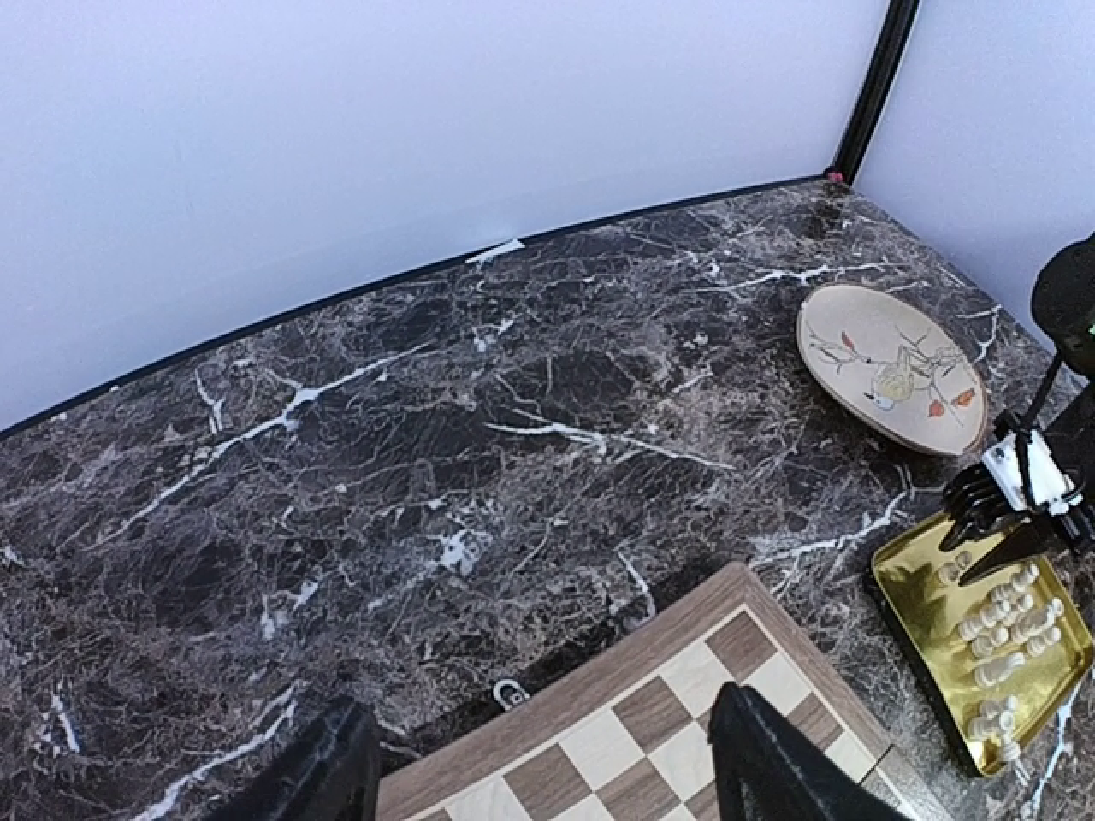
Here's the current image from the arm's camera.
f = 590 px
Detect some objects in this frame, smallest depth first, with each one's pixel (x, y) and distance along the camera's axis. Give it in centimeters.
wooden chessboard: [623, 736]; 24.8 cm
white chess piece: [981, 727]; 25.2 cm
white chess piece: [991, 673]; 26.8 cm
white chess piece: [993, 613]; 27.8 cm
white chess piece: [984, 645]; 28.5 cm
yellow tray: [929, 611]; 31.4 cm
floral plate: [890, 365]; 45.1 cm

